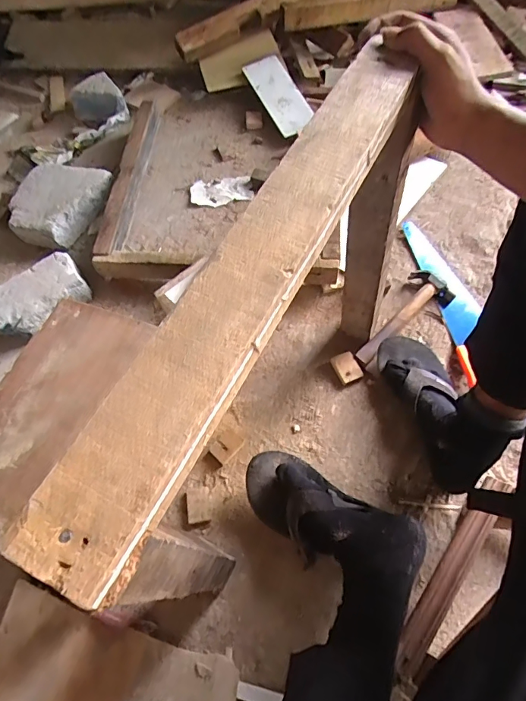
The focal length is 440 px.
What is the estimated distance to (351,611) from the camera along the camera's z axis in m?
0.535

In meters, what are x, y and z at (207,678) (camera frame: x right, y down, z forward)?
(-0.074, 0.438, 0.590)

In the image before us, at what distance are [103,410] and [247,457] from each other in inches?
20.94

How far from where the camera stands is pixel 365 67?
0.371 meters

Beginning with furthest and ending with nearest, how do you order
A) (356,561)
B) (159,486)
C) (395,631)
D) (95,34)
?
(95,34) > (356,561) > (395,631) > (159,486)

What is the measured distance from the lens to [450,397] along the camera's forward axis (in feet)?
2.352

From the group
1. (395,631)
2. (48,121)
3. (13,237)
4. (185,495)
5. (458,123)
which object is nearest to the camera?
(458,123)

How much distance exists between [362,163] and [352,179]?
0.016 metres

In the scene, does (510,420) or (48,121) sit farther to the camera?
(48,121)

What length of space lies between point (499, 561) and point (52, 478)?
699 millimetres

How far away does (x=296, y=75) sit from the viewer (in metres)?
1.163

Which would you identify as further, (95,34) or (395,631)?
(95,34)

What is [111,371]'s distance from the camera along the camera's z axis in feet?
1.941

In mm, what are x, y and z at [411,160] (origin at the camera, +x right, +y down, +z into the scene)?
(336, -430, 978)

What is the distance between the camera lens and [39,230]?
0.937 meters

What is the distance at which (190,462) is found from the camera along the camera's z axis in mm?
246

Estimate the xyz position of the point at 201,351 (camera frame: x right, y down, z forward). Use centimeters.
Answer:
(-3.5, 0.1, 25.2)

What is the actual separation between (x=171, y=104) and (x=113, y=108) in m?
0.165

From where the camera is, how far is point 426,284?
0.850m

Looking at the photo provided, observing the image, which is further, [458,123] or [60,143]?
[60,143]

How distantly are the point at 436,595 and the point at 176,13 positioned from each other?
1.658 m

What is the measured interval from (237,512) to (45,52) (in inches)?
59.99

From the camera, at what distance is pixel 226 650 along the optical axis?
1.977ft
